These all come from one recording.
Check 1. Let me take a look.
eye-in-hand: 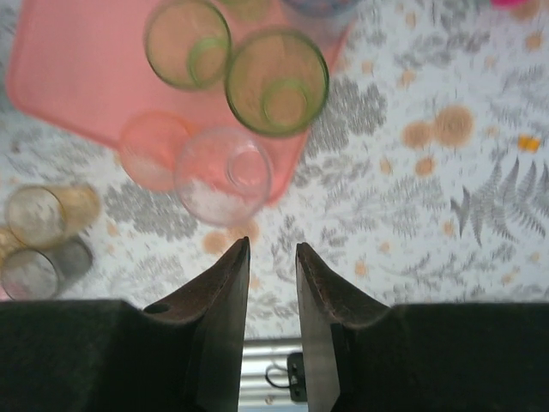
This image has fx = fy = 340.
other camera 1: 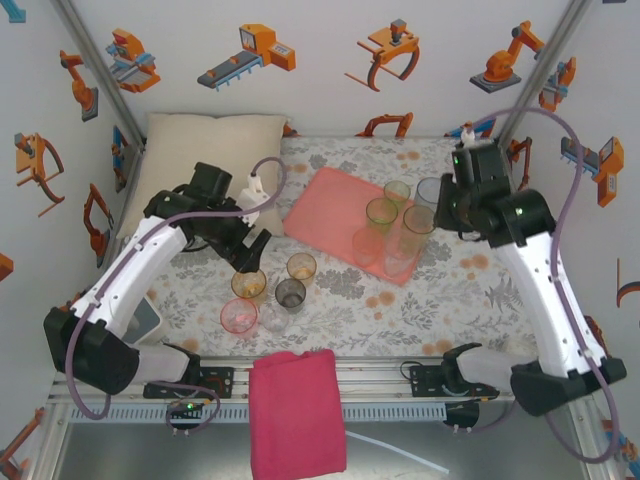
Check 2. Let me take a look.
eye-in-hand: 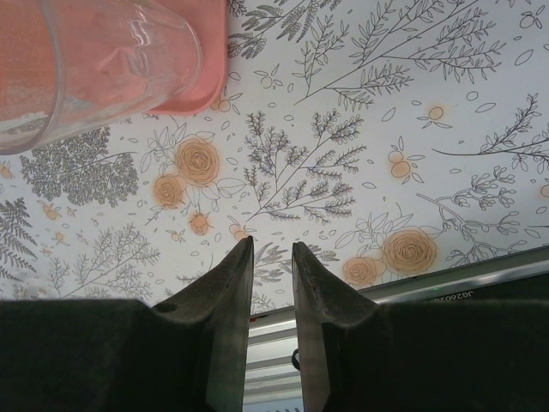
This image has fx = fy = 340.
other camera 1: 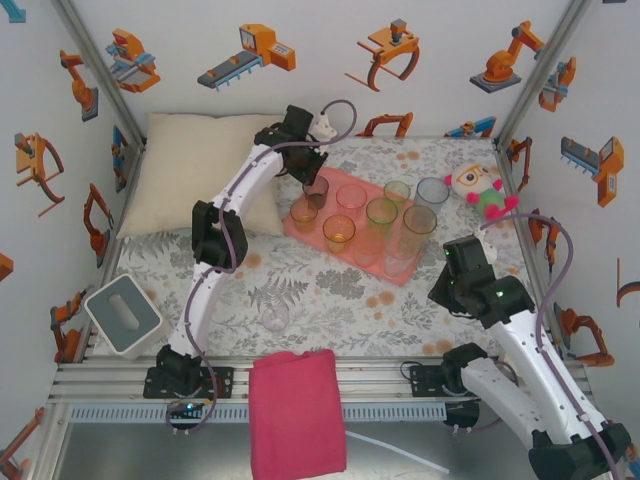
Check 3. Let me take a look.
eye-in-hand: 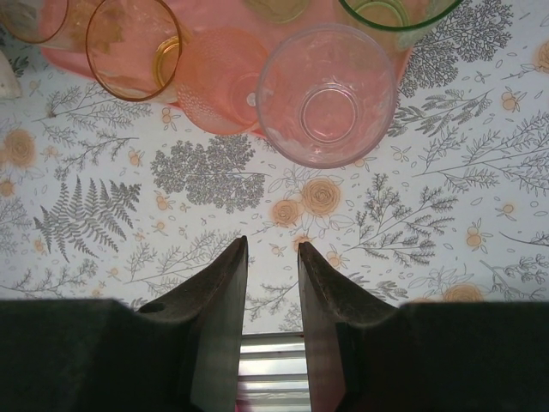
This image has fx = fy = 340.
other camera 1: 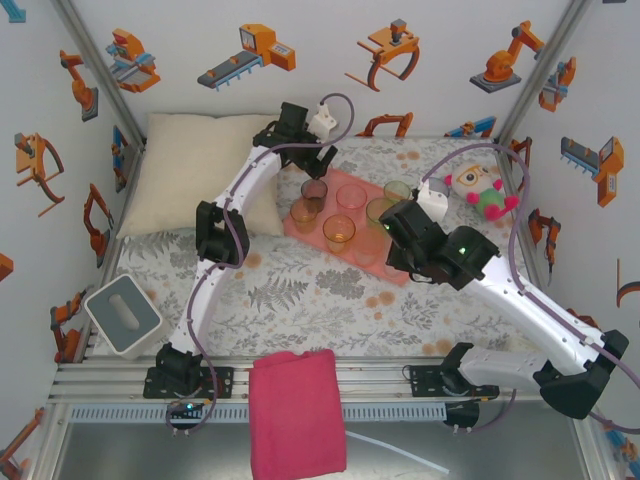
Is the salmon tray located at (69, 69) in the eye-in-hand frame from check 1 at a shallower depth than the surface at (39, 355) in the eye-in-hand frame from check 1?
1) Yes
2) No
2
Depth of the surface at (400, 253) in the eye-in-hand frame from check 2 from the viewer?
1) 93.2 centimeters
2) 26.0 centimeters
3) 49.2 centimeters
2
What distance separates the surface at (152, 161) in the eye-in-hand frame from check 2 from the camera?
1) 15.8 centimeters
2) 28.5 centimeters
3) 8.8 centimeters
2
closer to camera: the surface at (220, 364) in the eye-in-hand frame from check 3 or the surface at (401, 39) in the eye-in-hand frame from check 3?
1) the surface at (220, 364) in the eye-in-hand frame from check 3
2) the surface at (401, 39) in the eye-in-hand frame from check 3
1
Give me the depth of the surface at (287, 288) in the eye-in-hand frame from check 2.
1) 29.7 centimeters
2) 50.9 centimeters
1
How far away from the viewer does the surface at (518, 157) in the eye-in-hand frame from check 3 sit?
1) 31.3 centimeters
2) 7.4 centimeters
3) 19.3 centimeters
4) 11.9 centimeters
1
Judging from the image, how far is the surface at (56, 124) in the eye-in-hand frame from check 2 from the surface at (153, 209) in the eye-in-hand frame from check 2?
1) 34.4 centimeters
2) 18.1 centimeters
2
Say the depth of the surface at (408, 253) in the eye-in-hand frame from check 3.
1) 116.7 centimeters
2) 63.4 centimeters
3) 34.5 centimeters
3
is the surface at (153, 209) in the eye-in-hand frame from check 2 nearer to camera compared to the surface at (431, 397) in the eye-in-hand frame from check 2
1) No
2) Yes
1
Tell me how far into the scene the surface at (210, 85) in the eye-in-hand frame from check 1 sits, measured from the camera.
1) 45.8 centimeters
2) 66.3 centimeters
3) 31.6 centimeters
3
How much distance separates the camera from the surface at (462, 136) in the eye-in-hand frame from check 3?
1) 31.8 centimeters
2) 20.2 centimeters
1
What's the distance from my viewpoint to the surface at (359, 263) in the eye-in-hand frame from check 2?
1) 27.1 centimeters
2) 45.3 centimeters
1
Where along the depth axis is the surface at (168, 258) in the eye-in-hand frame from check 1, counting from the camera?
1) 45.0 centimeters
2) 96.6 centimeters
1
